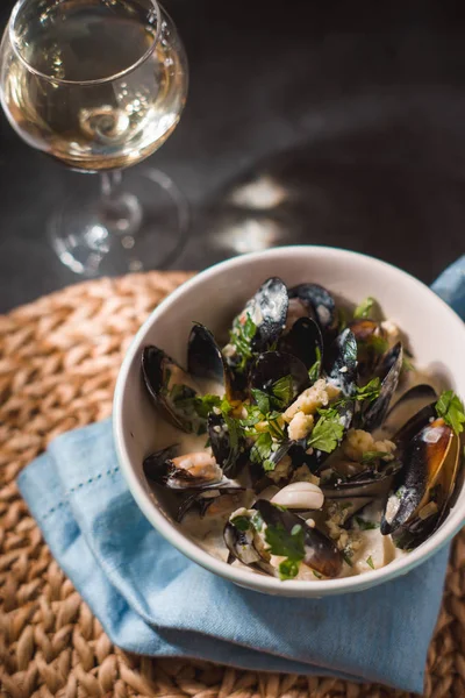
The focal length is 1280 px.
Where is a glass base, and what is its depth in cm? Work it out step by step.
Pixel: (121, 225)
Opposite edges: (51, 242), (187, 208)
Span in the image = √((187 − 51)² + (242 − 208)²) = 140 px
Real span ≈ 7.8 cm
Depth = focal length × real span ÷ span in the image = 1280 × 7.8 ÷ 140 = 71.3 cm
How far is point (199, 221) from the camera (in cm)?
71.2
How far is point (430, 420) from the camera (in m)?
0.472
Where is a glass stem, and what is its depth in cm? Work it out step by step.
Pixel: (119, 205)
Opposite edges: (107, 172), (129, 235)
Span in the image = √((129 − 107)² + (235 − 172)²) = 67 px
Real span ≈ 3.7 cm
Depth = focal length × real span ÷ span in the image = 1280 × 3.7 ÷ 67 = 70.7 cm
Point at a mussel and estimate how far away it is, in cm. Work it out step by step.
Pixel: (422, 481)
Opposite edges: (403, 546), (438, 418)
Span in the image = √((438 − 403)² + (546 − 418)²) = 133 px
Real span ≈ 4.8 cm
Depth = focal length × real span ÷ span in the image = 1280 × 4.8 ÷ 133 = 46.2 cm
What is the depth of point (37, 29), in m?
0.563
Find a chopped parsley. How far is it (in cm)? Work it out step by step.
Pixel: (286, 548)
Opposite edges: (280, 524), (293, 577)
Span in the image = √((293 − 280)² + (577 − 524)²) = 55 px
Real span ≈ 1.9 cm
Depth = focal length × real span ÷ span in the image = 1280 × 1.9 ÷ 55 = 44.2 cm
